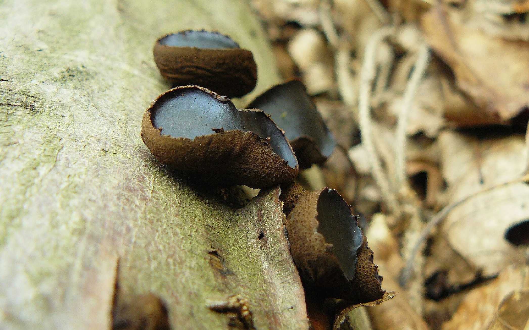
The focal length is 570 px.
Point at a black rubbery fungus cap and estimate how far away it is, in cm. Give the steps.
Pixel: (217, 139)
Edges: (145, 113), (297, 168)
Span in the image = √((297 - 145)² + (168 - 113)²) = 162 px
Real span ≈ 2.8 cm
Distance from the camera = focal length · real span / span in the image = 570 · 2.8 / 162 = 9.9 cm
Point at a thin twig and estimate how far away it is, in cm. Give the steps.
Pixel: (366, 117)
Edges: (372, 34), (391, 210)
Span in the image = √((391 - 372)² + (210 - 34)²) = 177 px
Real span ≈ 5.2 cm
Distance from the camera = focal length · real span / span in the image = 570 · 5.2 / 177 = 16.7 cm
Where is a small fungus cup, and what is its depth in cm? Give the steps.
Pixel: (206, 62)
Edges: (154, 47), (256, 76)
Span in the image = √((256 - 154)² + (76 - 47)²) = 106 px
Real span ≈ 2.2 cm
Distance from the camera = focal length · real span / span in the image = 570 · 2.2 / 106 = 11.8 cm
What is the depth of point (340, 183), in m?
0.173
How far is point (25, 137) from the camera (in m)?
0.091
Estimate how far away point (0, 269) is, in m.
0.077
